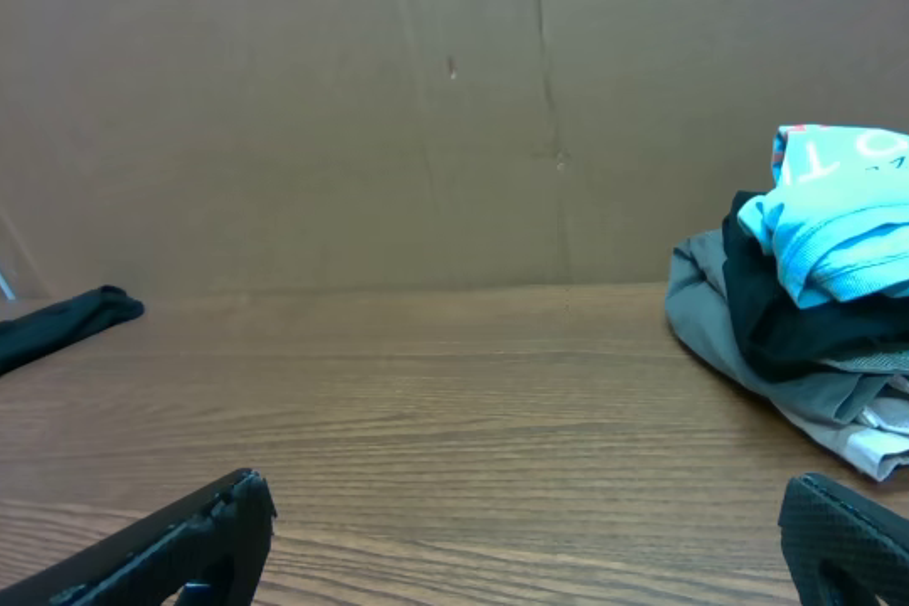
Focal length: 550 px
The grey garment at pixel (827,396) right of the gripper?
yes

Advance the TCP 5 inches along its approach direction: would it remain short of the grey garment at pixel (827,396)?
yes

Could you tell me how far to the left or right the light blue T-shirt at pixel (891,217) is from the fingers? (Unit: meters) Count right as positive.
0.215

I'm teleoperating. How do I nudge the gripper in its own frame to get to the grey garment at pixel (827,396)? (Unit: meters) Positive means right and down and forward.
0.181, 0.118, 0.204

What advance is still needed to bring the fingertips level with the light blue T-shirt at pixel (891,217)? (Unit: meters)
0.242

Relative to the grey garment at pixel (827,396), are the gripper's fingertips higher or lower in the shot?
lower

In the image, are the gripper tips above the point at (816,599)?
yes

